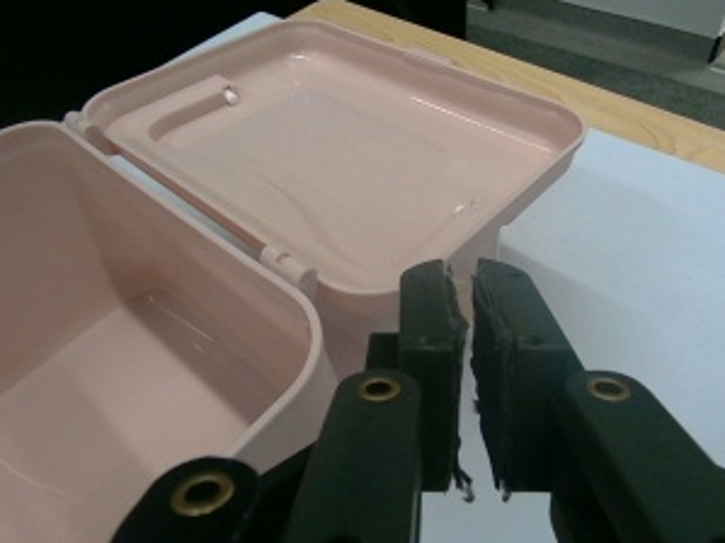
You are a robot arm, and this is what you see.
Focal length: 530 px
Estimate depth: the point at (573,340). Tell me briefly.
27.7 centimeters from the camera.

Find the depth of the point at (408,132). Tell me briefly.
Roughly 27.8 centimeters.

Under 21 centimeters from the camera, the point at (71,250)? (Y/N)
N

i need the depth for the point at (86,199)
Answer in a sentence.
I'd estimate 29.4 centimeters.

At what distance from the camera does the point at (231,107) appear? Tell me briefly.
Roughly 30.8 centimeters.

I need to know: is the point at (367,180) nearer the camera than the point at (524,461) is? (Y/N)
N

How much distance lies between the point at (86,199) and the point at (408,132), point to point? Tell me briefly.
~17.4 centimeters

